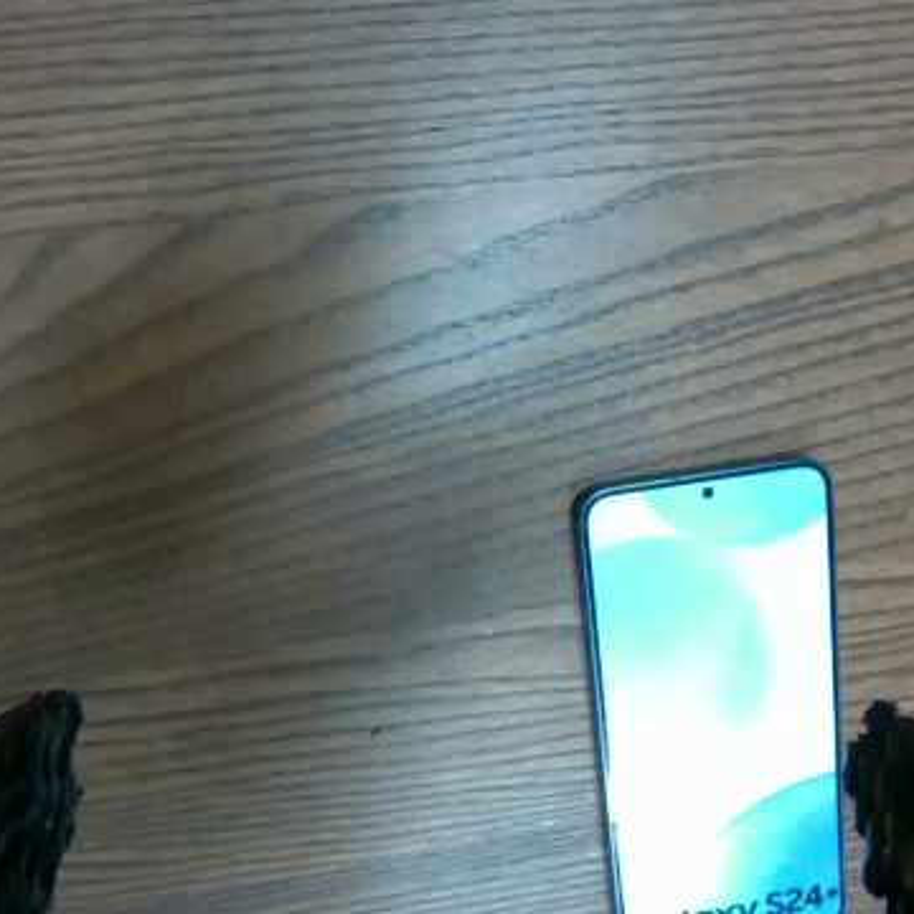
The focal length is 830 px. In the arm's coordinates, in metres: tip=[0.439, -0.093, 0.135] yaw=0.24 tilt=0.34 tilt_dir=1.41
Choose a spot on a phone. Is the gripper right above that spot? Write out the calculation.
Phone: at (707, 544)
Spot straight below the gripper: (403, 506)
Error right in the picture ≈ 0.087 m
Error up in the picture ≈ -0.012 m
Picture right, in the arm's axes = (cos(yaw), sin(yaw)) = (cos(0.24), sin(0.24)) = (0.971, 0.238)
Picture up, in the arm's axes = (-sin(yaw), cos(yaw)) = (-0.238, 0.971)
Move = error right * picture right + error up * picture up = 0.087 * (0.971, 0.238) + (-0.012) * (-0.238, 0.971) = (0.087, 0.009) m
Target = tip + move = (0.439, -0.093) + (0.087, 0.009) = (0.526, -0.084) m
Length of the move = sqrt(0.087^2 + 0.009^2) = 0.087 m
Lined up (within 0.02 m)? 0.087 >= 0.02, so no
